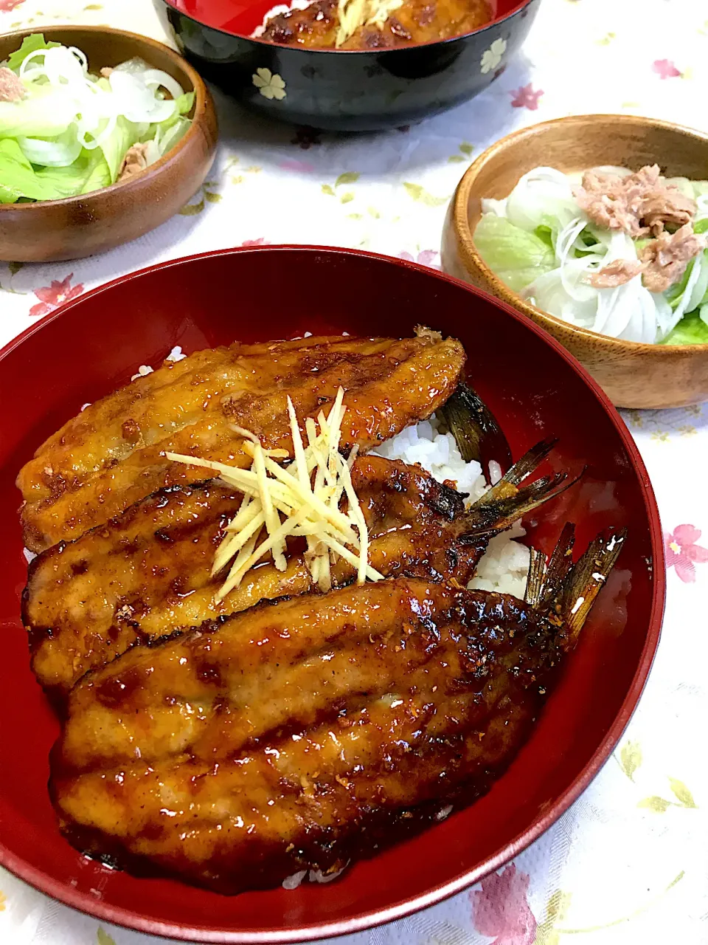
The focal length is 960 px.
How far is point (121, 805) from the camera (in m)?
0.204
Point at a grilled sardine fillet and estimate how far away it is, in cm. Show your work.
Location: (306, 728)
Endpoints: (56, 803), (575, 633)
Span in the image = sqrt((575 - 56)^2 + (803 - 633)^2) = 546 px
Actual span: about 11.9 cm
Distance from the camera = focal length * actual span / span in the image = 960 * 11.9 / 546 = 20.9 cm
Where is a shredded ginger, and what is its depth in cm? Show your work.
Location: (293, 505)
Endpoints: (222, 599), (341, 387)
Span in the image = sqrt((341 - 222)^2 + (599 - 387)^2) = 243 px
Actual span: about 5.8 cm
Distance from the camera = focal length * actual span / span in the image = 960 * 5.8 / 243 = 22.9 cm
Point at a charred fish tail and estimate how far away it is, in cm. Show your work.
Location: (515, 495)
Endpoints: (460, 534), (583, 469)
Span in the image = sqrt((583 - 460)^2 + (534 - 469)^2) = 139 px
Actual span: about 3.7 cm
Distance from the camera = focal length * actual span / span in the image = 960 * 3.7 / 139 = 25.6 cm
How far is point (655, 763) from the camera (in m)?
0.246
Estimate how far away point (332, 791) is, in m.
0.206
